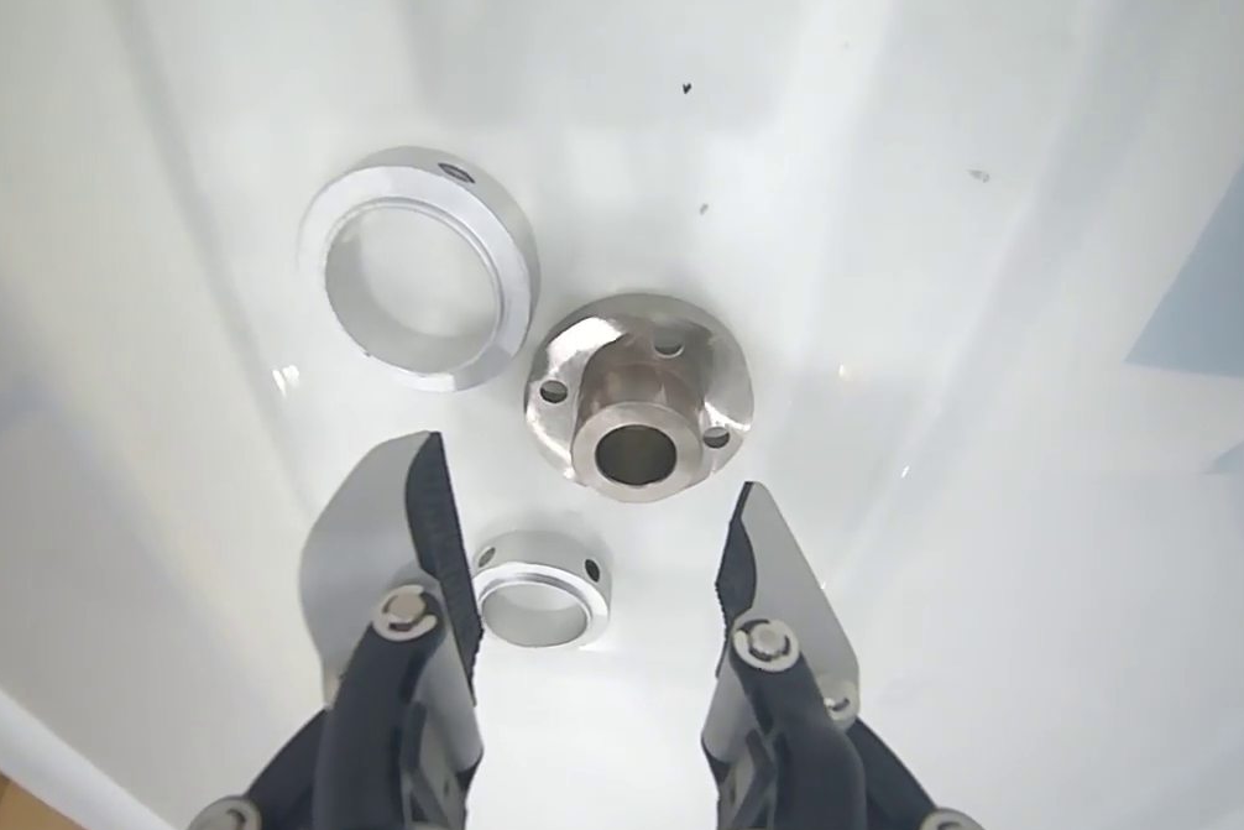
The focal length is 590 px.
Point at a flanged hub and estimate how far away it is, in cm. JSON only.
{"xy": [637, 400], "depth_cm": 12.6}
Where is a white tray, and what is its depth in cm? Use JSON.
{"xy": [928, 208], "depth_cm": 11.6}
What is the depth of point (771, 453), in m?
0.16
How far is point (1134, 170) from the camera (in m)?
0.11
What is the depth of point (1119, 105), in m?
0.10
